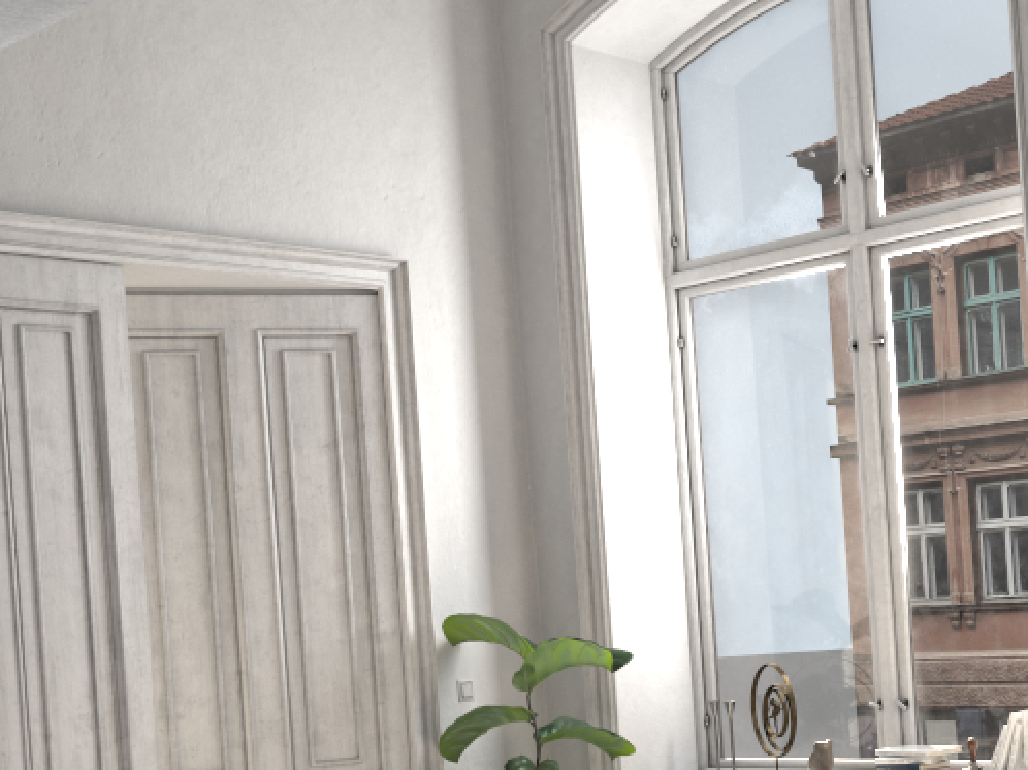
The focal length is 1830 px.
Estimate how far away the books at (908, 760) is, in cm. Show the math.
Edges: (876, 760), (949, 760)
Real size ≈ 25.3 cm
Size in the image = 949 − 876 = 73 px
Depth = focal length × real size ÷ size in the image = 1830 × 25.3 ÷ 73 = 634.2 cm
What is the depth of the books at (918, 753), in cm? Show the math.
Edges: (874, 754), (961, 754)
Real size ≈ 30.2 cm
Size in the image = 961 − 874 = 87 px
Depth = focal length × real size ÷ size in the image = 1830 × 30.2 ÷ 87 = 635.2 cm
